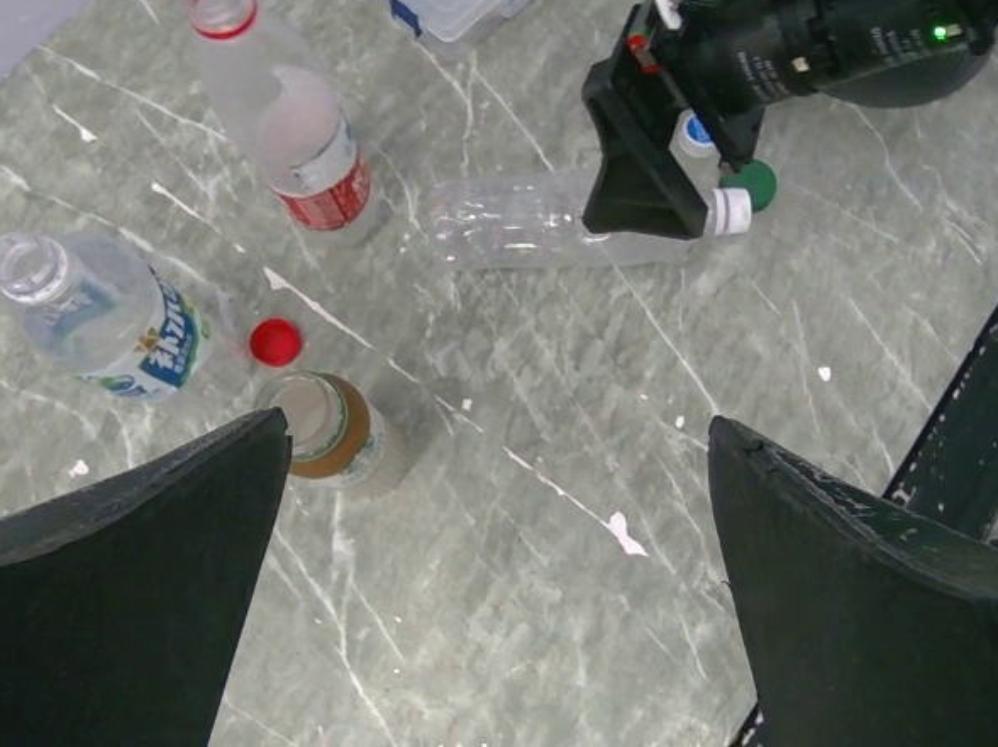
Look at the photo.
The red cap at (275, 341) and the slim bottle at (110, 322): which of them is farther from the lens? The red cap.
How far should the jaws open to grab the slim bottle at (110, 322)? 2.5 inches.
